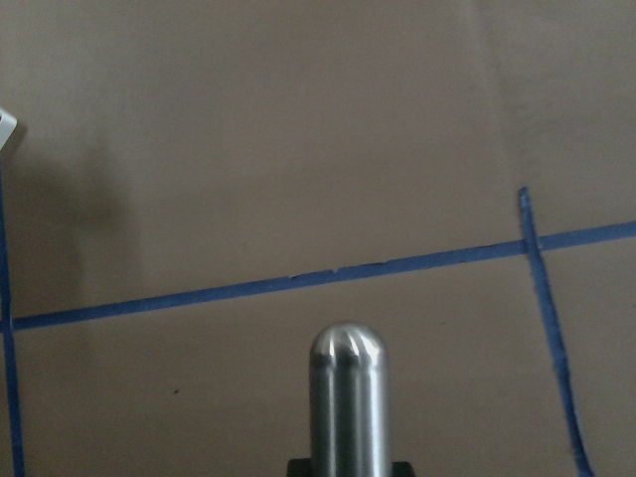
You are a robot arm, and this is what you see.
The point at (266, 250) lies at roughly 33.7 cm from the camera.
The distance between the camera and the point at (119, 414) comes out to 34.1 cm.
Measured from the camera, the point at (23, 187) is 37.6 cm away.
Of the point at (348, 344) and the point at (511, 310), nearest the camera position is the point at (348, 344).
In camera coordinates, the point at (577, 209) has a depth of 30.5 cm.
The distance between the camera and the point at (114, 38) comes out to 37.6 cm.
